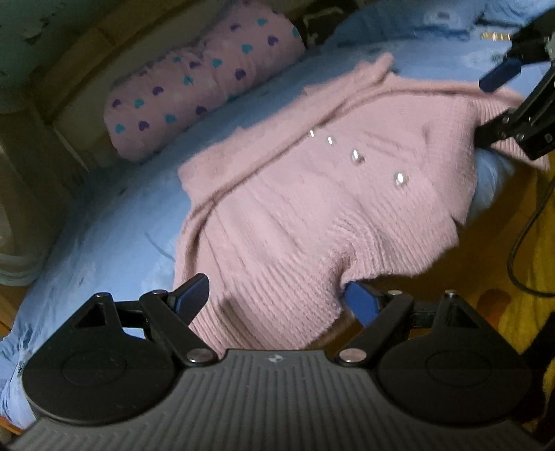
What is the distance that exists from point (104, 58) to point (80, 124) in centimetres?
47.2

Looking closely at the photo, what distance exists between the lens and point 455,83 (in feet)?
0.772

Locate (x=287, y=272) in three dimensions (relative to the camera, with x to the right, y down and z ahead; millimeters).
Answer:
(6, 40, 178)

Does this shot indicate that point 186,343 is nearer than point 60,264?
Yes

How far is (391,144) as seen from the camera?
0.744 ft

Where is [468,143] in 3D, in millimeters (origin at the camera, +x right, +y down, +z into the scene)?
(153, -58, 158)

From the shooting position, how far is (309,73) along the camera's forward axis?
0.658m

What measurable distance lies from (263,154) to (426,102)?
0.243m

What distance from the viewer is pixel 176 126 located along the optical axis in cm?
91.6

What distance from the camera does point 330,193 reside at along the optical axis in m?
0.222

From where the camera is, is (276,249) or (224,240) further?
(224,240)

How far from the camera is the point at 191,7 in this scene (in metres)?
1.058

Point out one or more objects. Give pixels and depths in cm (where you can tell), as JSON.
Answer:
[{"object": "blue bedsheet", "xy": [114, 243], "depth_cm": 48.9}, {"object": "pink knitted cardigan", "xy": [312, 194], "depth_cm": 23.7}, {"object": "black cable", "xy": [511, 260]}]

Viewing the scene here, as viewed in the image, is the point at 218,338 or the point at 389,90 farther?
the point at 389,90

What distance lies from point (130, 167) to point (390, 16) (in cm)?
118.9

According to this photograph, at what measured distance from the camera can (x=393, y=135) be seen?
0.240 meters

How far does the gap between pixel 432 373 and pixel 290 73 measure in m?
0.876

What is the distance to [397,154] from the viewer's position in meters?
0.207
